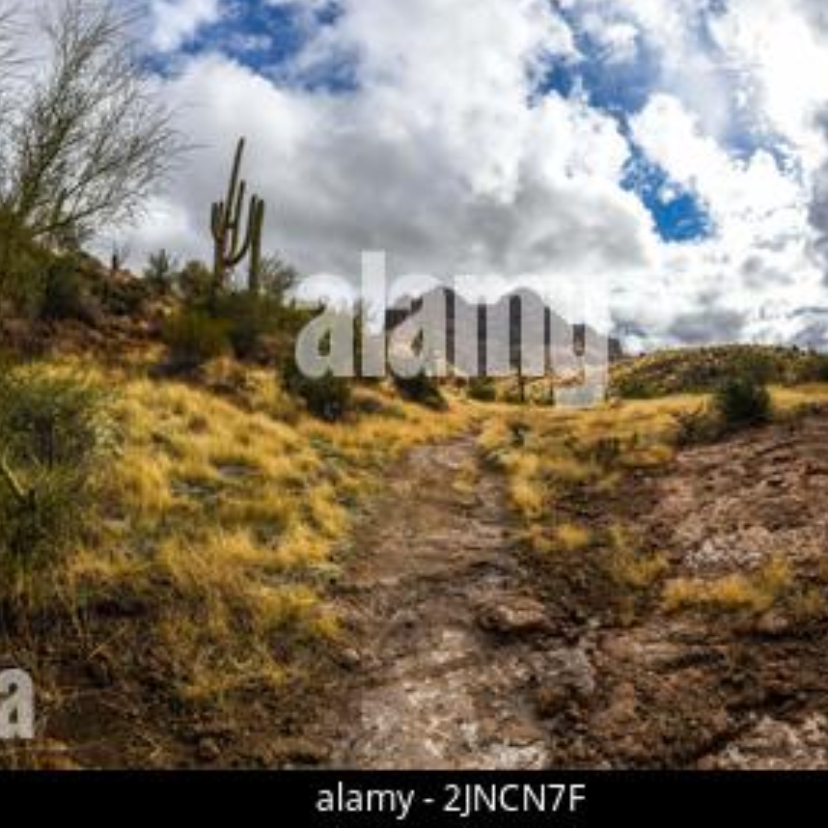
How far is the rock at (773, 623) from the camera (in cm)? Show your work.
Edges: (752, 623), (800, 623)
True size ≈ 37.6 cm
Apparent size = 800 - 752 = 48 px
Focal length ≈ 730 px
Distance from the camera = focal length * true size / apparent size = 730 * 37.6 / 48 = 571.8 cm
